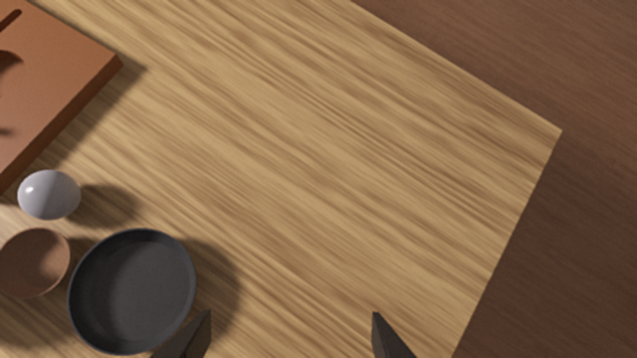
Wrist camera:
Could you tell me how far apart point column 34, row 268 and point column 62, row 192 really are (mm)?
Approximately 72 mm
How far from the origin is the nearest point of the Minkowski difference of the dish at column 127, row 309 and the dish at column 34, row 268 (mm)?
Approximately 7 mm
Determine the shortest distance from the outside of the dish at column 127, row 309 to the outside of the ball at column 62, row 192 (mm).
Approximately 39 mm
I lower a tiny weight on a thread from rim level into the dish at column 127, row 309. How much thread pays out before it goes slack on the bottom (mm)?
Approximately 17 mm
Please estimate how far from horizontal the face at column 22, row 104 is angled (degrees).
Approximately 0°
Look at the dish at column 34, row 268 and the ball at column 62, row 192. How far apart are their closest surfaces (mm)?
Approximately 5 mm
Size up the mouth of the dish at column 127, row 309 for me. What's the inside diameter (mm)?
Approximately 95 mm
